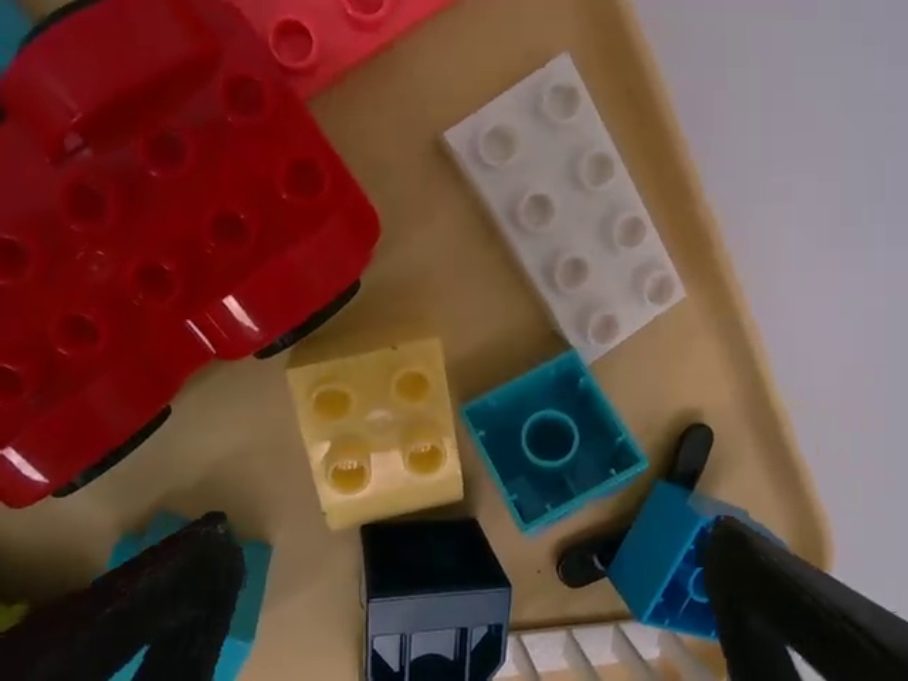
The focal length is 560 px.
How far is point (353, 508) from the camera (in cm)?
12.5
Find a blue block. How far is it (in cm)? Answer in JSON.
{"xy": [676, 555], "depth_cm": 14.0}
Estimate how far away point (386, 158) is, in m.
0.125
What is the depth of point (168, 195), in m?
0.098
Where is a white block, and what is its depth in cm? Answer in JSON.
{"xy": [569, 214], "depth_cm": 12.9}
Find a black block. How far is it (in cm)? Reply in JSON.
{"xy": [436, 582], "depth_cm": 12.6}
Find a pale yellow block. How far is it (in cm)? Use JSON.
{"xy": [395, 474], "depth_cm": 12.4}
